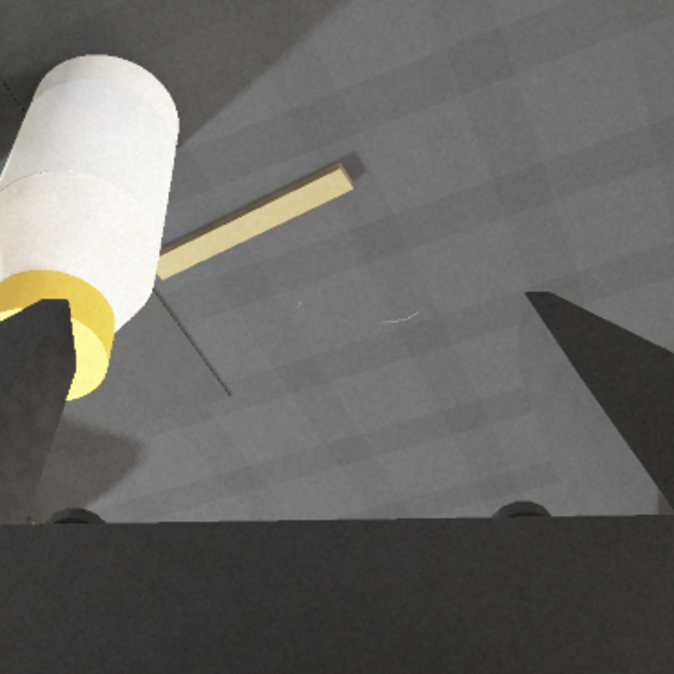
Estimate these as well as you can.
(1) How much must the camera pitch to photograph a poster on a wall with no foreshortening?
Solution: 46°.
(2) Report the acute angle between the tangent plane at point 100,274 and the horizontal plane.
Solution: 66°.
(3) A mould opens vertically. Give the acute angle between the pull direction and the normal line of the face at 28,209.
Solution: 66°.
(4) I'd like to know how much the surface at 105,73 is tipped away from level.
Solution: 90°.
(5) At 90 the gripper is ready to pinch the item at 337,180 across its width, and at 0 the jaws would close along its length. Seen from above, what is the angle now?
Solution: 30°.
